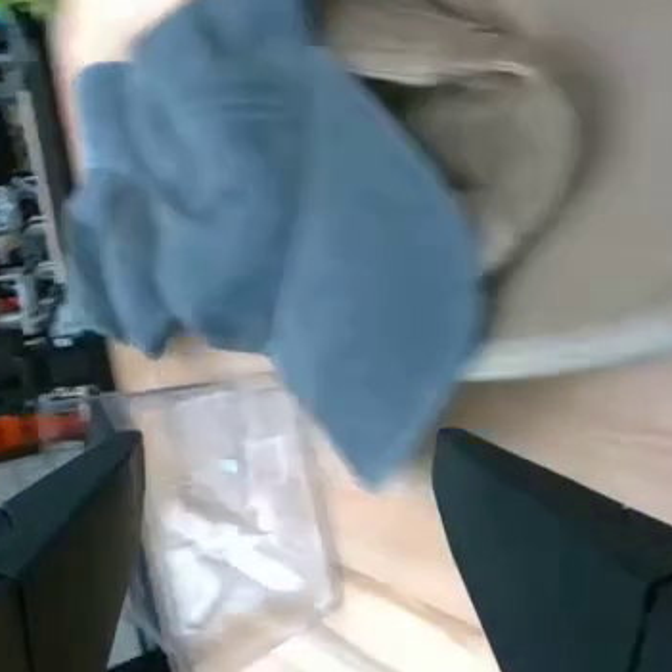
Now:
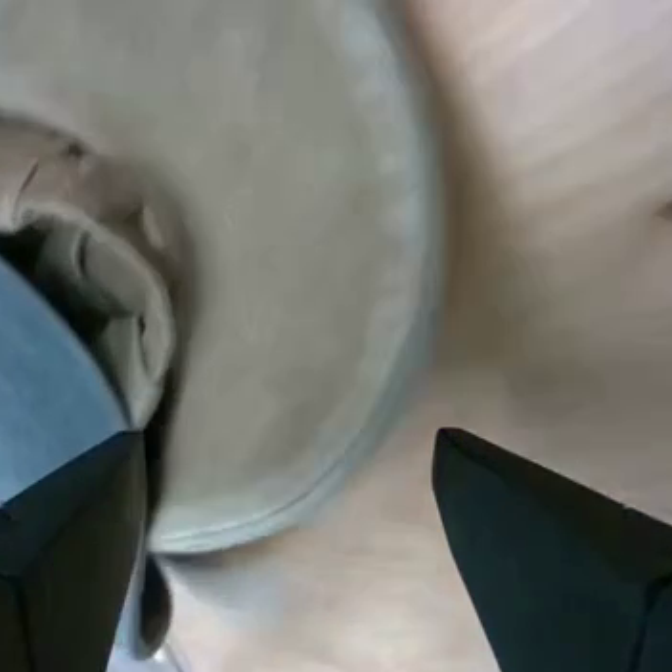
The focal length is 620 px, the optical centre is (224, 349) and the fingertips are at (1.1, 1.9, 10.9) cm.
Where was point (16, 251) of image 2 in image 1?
[395, 107]
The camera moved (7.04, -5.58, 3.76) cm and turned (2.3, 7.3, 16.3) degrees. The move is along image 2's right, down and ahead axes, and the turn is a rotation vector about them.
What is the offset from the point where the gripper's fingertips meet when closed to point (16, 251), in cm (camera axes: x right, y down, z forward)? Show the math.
Same point in image 1: (395, 107)
Lens distortion: small
Corrected for the turn = (395, 107) rotated by (-2.3, -7.3, -16.3) degrees = (244, 114)
Parallax in x = 244 - 16 = 228 px
Pixels from centre = 244 - 224 = 20 px
Depth = (focal length · move right - pixels from centre · move ahead) / parallax = (620 · 7.04 - 20 · 3.76) / 228 = (4364.8 - 75.2) / 228 = 4289.6 / 228 = 18.8 cm
Right of the camera = (x - centre x) · depth / focal length = (16 - 224) · 18.8 / 620 = -6.3 cm
Down from the camera = (y - centre y) · depth / focal length = (251 - 349) · 18.8 / 620 = -3.0 cm
From the fingertips = (right, down, depth) - fingertips = (-6.3, -3.0, 18.8) - (1.1, 1.9, 10.9) = (-7.4, -4.9, 7.9) cm
Is that point where the fingertips would close? no
